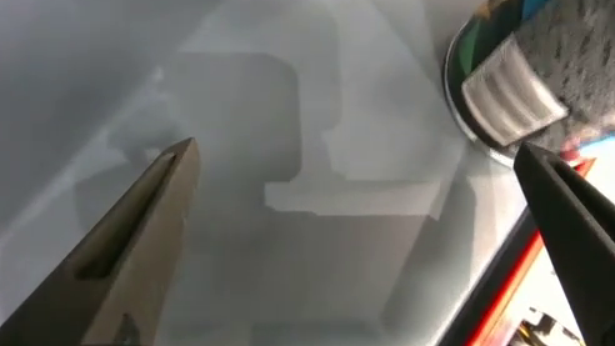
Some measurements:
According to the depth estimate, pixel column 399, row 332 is 13.4 centimeters from the camera.
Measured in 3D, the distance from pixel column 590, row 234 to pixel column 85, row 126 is 16.1 centimeters.
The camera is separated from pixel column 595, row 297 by 8.6 centimeters.
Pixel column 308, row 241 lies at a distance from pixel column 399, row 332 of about 4.3 centimeters.
